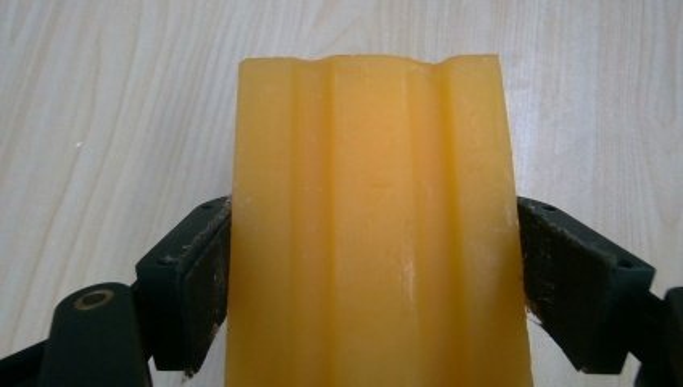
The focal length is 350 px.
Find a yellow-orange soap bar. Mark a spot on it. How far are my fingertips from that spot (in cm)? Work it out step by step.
Where the fingertips would meet: pixel (373, 213), depth ≈ 11.2 cm
Yellow-orange soap bar: pixel (377, 294), depth ≈ 7.5 cm
Forward = object depth - fingertip depth = 7.5 - 11.2 = -3.7 cm
Right of the fingertips ≈ -0.3 cm
Down from the fingertips ≈ 1.5 cm
Straight-line distance = sqrt(forward^2 + right^2 + down^2) = sqrt((-3.7)^2 + (-0.3)^2 + 1.5^2) = 4.0 cm
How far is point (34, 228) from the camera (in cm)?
17.5
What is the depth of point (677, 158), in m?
0.174
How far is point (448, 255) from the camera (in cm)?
7.8
